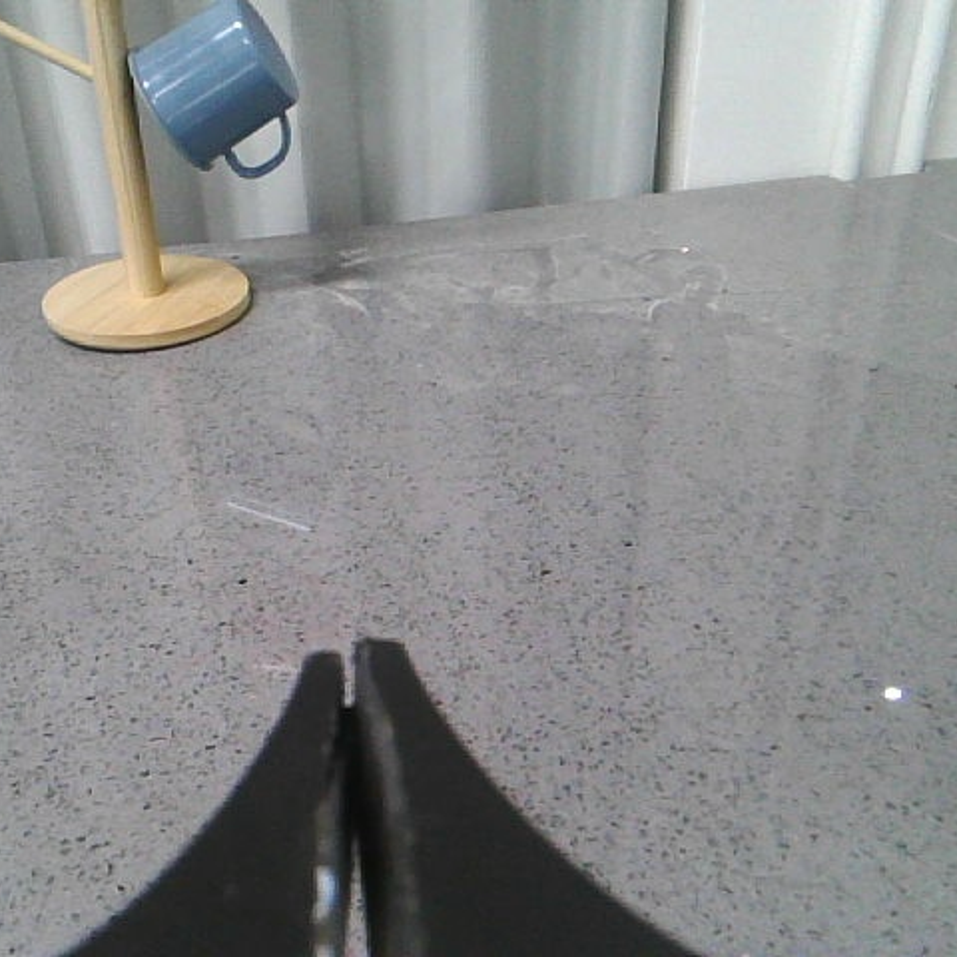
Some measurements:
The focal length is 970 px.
<question>Find the distance between the cup at <216, 80> and the camera. [centimeters] Digits only.</question>
<answer>49.9</answer>
<question>how much do we shift the wrist sideways to center the fingers on the cup at <216, 80>
[centimeters]</question>
<answer>left by 6.7</answer>
<question>To aim straight at the cup at <216, 80>, how far up or down in the gripper frame should the gripper travel? [centimeters]</question>
<answer>up by 7.5</answer>
